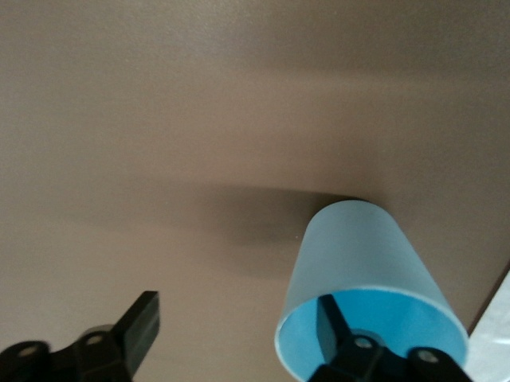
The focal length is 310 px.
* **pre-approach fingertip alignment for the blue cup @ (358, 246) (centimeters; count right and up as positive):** (5, 4)
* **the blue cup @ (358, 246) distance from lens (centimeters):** 14
